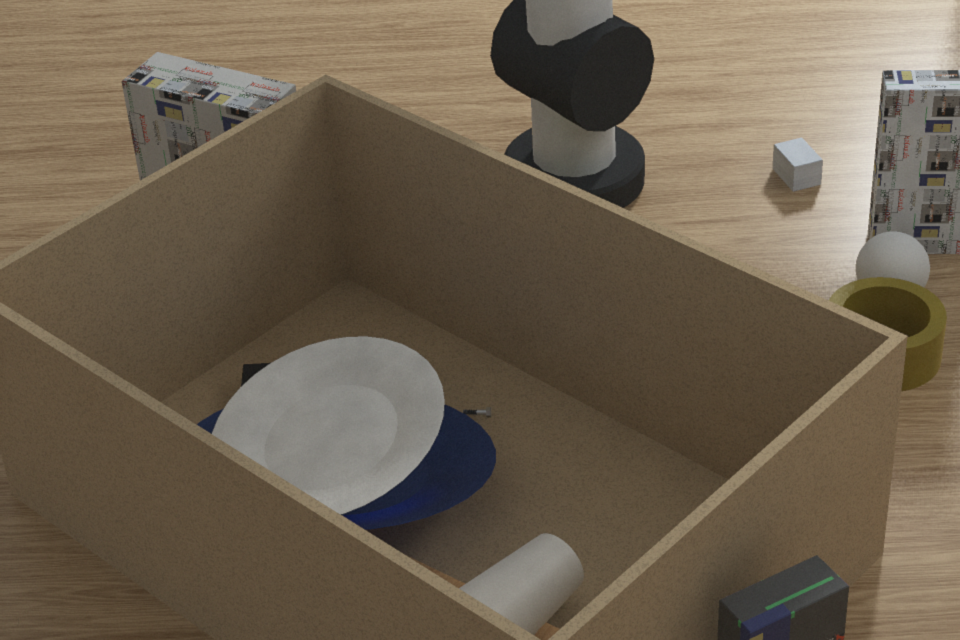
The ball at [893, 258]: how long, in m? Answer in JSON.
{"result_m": 0.06}
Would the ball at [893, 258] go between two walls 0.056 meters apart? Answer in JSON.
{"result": true}
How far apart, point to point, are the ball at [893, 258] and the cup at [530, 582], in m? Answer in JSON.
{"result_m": 0.51}
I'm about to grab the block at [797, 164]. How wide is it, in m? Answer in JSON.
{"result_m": 0.05}
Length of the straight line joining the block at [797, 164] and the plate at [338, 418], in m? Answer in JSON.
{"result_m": 0.61}
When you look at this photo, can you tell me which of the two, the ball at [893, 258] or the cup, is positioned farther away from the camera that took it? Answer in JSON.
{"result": "ball"}
